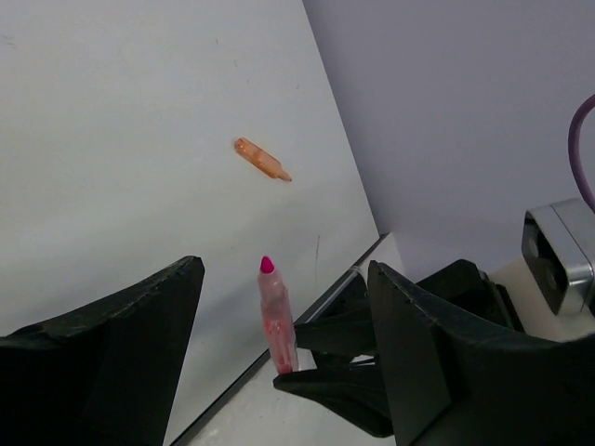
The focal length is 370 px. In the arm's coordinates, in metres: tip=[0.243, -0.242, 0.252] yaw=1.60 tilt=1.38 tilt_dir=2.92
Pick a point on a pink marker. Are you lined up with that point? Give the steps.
Pink marker: at (275, 308)
Where the gripper would land if lowered straight down: (54, 312)
Offset right in the picture ≈ 0.021 m
Offset up in the picture ≈ -0.013 m
Picture right, in the arm's axes = (cos(yaw), sin(yaw)) = (cos(1.60), sin(1.60)) = (-0.029, 1.000)
Picture up, in the arm's axes = (-sin(yaw), cos(yaw)) = (-1.000, -0.029)
Move = offset right × picture right + offset up × picture up = 0.021 × (-0.029, 1.000) + (-0.013) × (-1.000, -0.029) = (0.012, 0.021) m
Goal = tip + move = (0.243, -0.242) + (0.012, 0.021) = (0.255, -0.221) m
Distance to move = √(0.012² + 0.021²) = 0.024 m
Lined up (within 0.02 m)? 0.024 ≥ 0.02, so no
